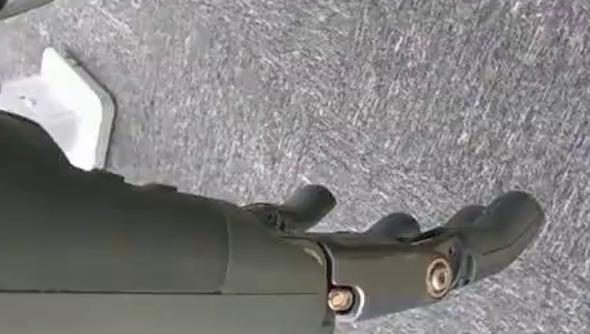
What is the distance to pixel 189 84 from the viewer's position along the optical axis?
1171 mm

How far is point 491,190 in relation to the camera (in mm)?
699

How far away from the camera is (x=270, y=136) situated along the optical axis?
1.014 metres

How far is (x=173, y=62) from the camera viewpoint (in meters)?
1.198

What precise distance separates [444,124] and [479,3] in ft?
0.545

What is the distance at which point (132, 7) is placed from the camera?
127.6 cm

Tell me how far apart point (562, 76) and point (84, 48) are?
1229 mm

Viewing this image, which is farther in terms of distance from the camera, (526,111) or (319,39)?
(319,39)

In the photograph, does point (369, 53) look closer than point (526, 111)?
No

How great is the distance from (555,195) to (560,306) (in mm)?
142

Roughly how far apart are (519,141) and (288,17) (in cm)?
44.4

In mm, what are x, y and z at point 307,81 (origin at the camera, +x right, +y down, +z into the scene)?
(24, -139, 914)

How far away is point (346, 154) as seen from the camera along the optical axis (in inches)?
34.68

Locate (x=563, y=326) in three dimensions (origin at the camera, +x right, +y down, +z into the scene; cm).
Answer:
(33.3, 20.1, 65.9)

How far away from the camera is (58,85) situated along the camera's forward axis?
4.864ft

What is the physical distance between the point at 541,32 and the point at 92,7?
113.7 centimetres

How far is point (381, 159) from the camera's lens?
82.8 cm

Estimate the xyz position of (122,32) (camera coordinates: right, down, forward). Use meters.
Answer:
(-0.385, -0.307, 1.336)

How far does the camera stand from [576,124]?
596mm

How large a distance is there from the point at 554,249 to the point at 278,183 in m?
0.514
